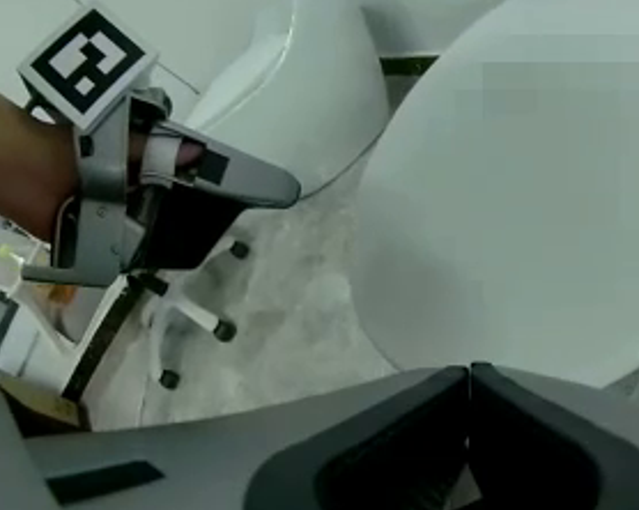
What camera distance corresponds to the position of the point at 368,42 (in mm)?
991

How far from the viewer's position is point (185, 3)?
1357 mm

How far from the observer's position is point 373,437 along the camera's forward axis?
0.074m

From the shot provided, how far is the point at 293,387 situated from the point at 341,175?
67.4 centimetres

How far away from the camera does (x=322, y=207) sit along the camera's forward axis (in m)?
1.157

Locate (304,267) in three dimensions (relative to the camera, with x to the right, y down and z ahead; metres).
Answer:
(-0.043, 0.036, 1.063)

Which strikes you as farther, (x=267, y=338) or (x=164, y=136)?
(x=267, y=338)

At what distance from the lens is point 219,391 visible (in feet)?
3.455

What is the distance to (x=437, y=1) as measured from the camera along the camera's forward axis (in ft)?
2.825

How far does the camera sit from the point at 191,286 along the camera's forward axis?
1.278 metres

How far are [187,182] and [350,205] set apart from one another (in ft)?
2.863

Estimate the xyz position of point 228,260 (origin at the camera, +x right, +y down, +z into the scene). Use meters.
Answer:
(-0.333, 0.023, 1.376)

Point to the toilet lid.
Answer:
(573, 201)

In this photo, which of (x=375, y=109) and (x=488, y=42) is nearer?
(x=488, y=42)

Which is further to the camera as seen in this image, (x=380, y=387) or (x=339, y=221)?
(x=339, y=221)

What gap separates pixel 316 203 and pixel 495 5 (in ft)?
2.732

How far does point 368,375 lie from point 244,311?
52.4 centimetres

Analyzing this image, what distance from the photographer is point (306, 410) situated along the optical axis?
90 millimetres
